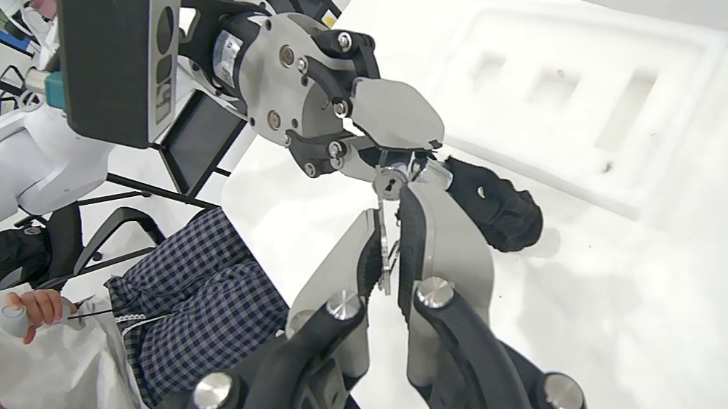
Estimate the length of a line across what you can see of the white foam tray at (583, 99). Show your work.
Real size ~ 21.6 cm
Opposite edges: (532, 177), (601, 8)
Size in the image = sqrt((601 - 532)**2 + (177 - 8)**2) = 183 px
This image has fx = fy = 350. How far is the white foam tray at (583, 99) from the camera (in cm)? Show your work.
Depth = focal length * real size / size in the image = 350 * 21.6 / 183 = 41.3 cm
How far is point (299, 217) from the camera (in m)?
0.586
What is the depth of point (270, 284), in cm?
68.6
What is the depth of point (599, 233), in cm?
36.8
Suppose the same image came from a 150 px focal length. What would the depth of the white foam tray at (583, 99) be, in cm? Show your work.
Depth = focal length * real size / size in the image = 150 * 21.6 / 183 = 17.7 cm
